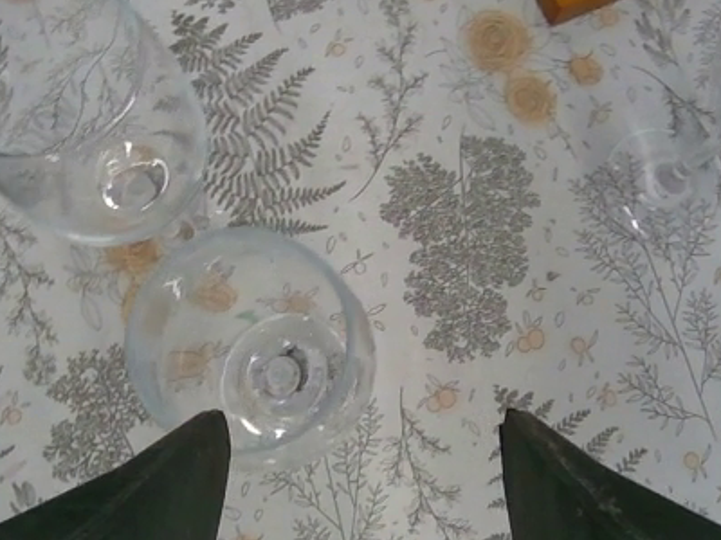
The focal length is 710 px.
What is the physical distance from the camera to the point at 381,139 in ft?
1.363

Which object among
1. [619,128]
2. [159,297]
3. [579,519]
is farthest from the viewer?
[619,128]

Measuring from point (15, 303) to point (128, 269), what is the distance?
0.211ft

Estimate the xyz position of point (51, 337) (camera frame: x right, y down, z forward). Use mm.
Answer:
(-168, 37, 385)

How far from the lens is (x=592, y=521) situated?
8.5 centimetres

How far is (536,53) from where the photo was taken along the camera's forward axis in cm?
43.0

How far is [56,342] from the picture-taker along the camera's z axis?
1.260ft

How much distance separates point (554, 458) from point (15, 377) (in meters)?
0.347

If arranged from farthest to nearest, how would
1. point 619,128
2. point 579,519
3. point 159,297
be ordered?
point 619,128
point 159,297
point 579,519

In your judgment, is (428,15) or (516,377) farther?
(428,15)

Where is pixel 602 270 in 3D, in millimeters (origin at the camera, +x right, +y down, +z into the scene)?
(137, 1, 401)

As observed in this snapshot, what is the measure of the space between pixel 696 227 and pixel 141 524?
0.391 metres

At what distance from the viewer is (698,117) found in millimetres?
424

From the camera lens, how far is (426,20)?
433mm

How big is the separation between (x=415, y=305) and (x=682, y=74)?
215mm

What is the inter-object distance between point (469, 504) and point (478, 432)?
39 mm

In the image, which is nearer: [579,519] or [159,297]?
[579,519]

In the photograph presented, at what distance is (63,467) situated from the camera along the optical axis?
36.9 cm

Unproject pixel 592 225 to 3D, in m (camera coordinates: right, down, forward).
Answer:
(0.132, -0.025, 0.406)

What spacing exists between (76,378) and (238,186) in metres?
0.138

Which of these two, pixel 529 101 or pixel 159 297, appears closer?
pixel 159 297

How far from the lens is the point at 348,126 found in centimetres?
41.7

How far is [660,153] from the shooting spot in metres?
0.412
